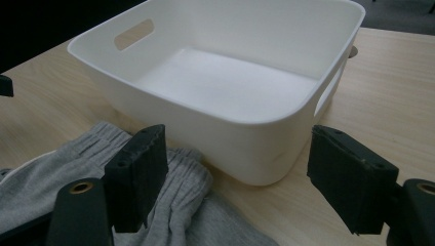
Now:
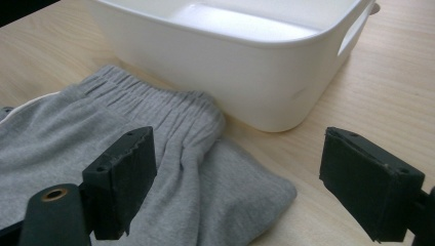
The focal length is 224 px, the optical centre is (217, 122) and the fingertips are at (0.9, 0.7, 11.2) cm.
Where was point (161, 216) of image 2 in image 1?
out of view
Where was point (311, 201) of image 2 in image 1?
out of view
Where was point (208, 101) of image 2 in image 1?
[195, 161]
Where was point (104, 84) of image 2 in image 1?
[97, 142]
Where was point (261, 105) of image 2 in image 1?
[244, 165]
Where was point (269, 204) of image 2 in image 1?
out of view
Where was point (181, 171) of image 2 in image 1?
[169, 236]
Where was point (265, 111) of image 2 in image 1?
[249, 169]
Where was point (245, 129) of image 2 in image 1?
[233, 182]
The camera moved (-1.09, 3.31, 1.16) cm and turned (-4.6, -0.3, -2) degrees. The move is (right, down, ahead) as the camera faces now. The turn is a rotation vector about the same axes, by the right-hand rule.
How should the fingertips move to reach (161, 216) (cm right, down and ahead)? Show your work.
In image 1: out of view, so can't triangulate
Depth by eye: about 13.5 cm
Right of the camera = (x - centre x) * depth / focal length = (161 - 217) * 13.5 / 224 = -3.4 cm
Down from the camera = (y - centre y) * depth / focal length = (216 - 122) * 13.5 / 224 = 5.7 cm
From the fingertips = (right, down, depth) - fingertips = (-3.4, 5.7, 13.5) - (0.9, 0.7, 11.2) = (-4.3, 5.0, 2.3) cm
Between the fingers? no
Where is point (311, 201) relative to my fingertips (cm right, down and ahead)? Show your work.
In image 1: out of view, so can't triangulate
Depth by eye: about 15.6 cm
Right of the camera = (x - centre x) * depth / focal length = (311 - 217) * 15.6 / 224 = 6.5 cm
Down from the camera = (y - centre y) * depth / focal length = (201 - 122) * 15.6 / 224 = 5.5 cm
From the fingertips = (right, down, depth) - fingertips = (6.5, 5.5, 15.6) - (0.9, 0.7, 11.2) = (5.6, 4.8, 4.4) cm
Between the fingers? no
